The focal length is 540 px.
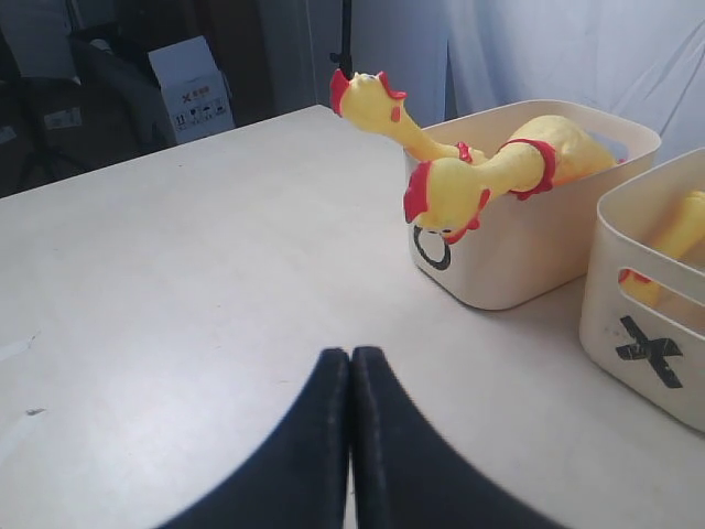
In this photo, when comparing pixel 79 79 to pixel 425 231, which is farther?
pixel 79 79

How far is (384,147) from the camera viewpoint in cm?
93.2

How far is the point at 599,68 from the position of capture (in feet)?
2.621

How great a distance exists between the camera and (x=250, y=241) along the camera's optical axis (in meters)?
0.698

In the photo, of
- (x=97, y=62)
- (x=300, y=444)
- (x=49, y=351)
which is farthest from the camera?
(x=97, y=62)

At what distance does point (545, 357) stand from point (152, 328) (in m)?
0.391

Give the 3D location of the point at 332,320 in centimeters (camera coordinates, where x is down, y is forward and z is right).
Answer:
(8.1, 56.3, -2.0)

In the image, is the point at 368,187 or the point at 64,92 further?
the point at 64,92

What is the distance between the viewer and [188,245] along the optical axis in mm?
700

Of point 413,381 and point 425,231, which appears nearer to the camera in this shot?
point 413,381

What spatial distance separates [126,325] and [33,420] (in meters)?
0.126

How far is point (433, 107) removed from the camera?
4.574ft

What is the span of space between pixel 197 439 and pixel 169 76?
145.3 cm

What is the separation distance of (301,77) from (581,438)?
174.7cm

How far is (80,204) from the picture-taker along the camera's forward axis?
811 mm

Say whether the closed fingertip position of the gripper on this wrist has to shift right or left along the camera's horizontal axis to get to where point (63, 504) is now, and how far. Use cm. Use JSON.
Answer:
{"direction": "left", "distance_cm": 21.2}

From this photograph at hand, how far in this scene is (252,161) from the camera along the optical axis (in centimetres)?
91.4

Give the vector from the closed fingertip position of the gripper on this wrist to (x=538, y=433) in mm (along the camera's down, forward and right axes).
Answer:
(121, 315, 149)

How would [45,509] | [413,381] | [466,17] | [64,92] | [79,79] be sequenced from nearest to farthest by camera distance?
[45,509] < [413,381] < [466,17] < [64,92] < [79,79]

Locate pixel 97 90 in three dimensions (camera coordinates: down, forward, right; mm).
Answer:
(-522, 1897, -878)

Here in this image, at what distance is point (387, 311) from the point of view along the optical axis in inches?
22.43

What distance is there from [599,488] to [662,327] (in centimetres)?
12.6

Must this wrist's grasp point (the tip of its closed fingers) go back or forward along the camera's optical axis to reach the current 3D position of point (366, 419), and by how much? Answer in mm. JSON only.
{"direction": "back", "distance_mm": 34}

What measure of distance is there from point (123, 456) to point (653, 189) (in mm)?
513

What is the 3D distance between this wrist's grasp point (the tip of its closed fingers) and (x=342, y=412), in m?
0.031

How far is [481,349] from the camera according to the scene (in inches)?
20.28

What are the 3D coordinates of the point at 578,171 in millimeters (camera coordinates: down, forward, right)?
(-62, 482, 201)
